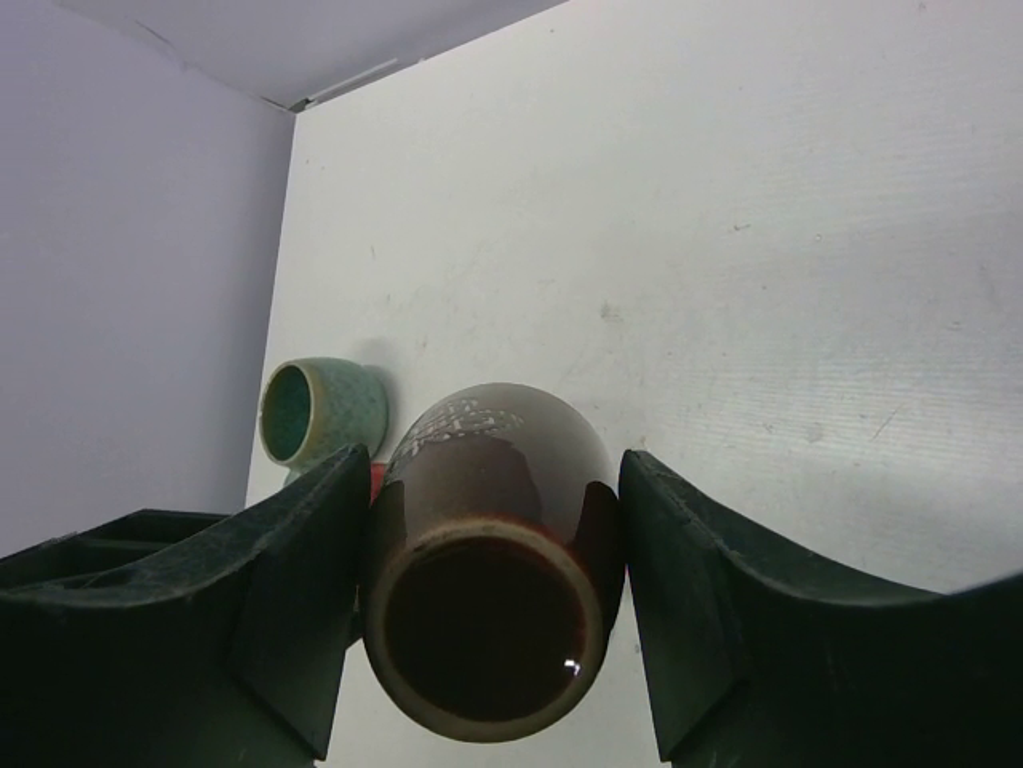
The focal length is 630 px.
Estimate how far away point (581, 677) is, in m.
0.105
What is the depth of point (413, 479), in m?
0.121
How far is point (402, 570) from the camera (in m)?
0.103
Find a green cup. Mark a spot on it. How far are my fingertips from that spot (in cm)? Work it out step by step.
Where the fingertips would meet: pixel (495, 461), depth ≈ 14.9 cm
Green cup: pixel (325, 410), depth ≈ 52.9 cm
Ahead = object depth − fingertip depth = 52.9 − 14.9 = 38.0 cm
Right of the fingertips ≈ -15.1 cm
Down from the fingertips ≈ 0.5 cm
Straight-line distance = √(ahead² + right² + down²) = √(38.0² + (-15.1)² + 0.5²) = 40.9 cm
